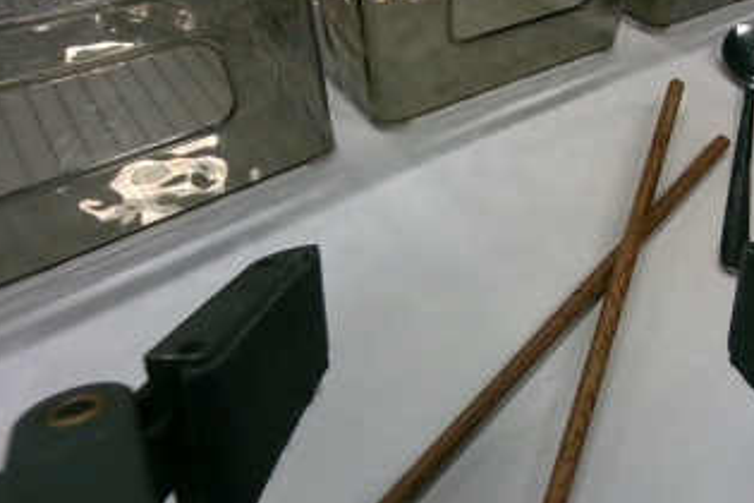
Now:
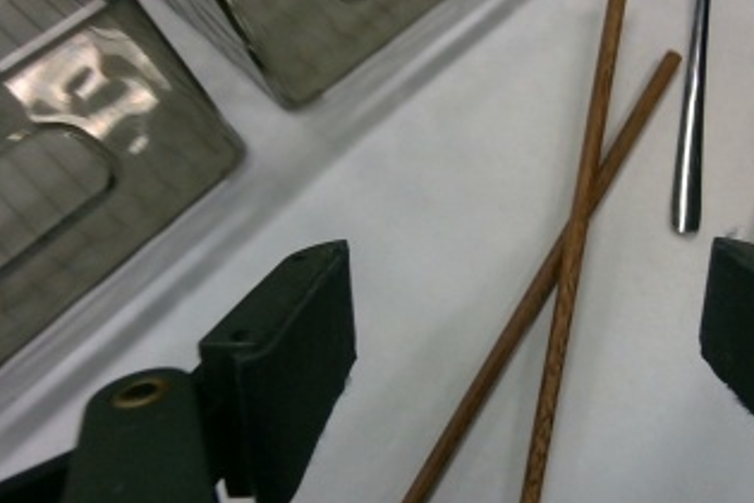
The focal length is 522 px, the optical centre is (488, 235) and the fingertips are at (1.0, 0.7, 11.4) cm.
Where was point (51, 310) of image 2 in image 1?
[123, 229]
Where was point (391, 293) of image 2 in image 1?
[441, 273]
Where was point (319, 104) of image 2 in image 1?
[405, 127]
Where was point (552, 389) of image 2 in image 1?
[595, 372]
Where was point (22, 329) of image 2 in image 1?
[95, 238]
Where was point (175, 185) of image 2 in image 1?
[264, 157]
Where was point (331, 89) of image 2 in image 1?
[419, 119]
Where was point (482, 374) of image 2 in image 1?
[523, 352]
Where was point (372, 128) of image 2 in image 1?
[448, 151]
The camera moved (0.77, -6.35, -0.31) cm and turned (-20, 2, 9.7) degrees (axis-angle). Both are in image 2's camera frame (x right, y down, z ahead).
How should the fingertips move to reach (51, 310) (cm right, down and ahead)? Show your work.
In image 1: (123, 229)
Lens distortion: small
Without the rotation = (123, 229) rotated by (20, -2, -9.7) degrees = (66, 107)
Parallax in y = 107 − 310 = -203 px
Pixels from centre = 107 − 235 = -128 px
Depth = (focal length × move down − pixels from centre × move ahead) ÷ parallax = (522 × (-6.35) − (-128) × (-0.31)) ÷ (-203) = (-3314.7 − 39.68) ÷ (-203) = -3354.38 ÷ (-203) = 16.5 cm
Right of the camera ≈ -14.0 cm
Down from the camera ≈ 2.4 cm
From the fingertips = (right, down, depth) − fingertips = (-14.0, 2.4, 16.5) − (1.0, 0.7, 11.4) = (-15.0, 1.7, 5.1) cm
Between the fingers? no
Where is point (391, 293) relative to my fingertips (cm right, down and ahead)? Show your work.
In image 1: (441, 273)
Lens distortion: small
Without the rotation = (441, 273) rotated by (20, -2, -9.7) degrees = (412, 97)
Parallax in y = 97 − 293 = -196 px
Pixels from centre = 97 − 235 = -138 px
Depth = (focal length × move down − pixels from centre × move ahead) ÷ parallax = (522 × (-6.35) − (-138) × (-0.31)) ÷ (-196) = (-3314.7 − 42.78) ÷ (-196) = -3357.48 ÷ (-196) = 17.1 cm
Right of the camera = (x − centre x) × depth ÷ focal length = (391 − 488) × 17.1 ÷ 522 = -3.2 cm
Down from the camera = (y − centre y) × depth ÷ focal length = (293 − 235) × 17.1 ÷ 522 = 1.9 cm
From the fingertips = (right, down, depth) − fingertips = (-3.2, 1.9, 17.1) − (1.0, 0.7, 11.4) = (-4.2, 1.2, 5.7) cm
Between the fingers? no
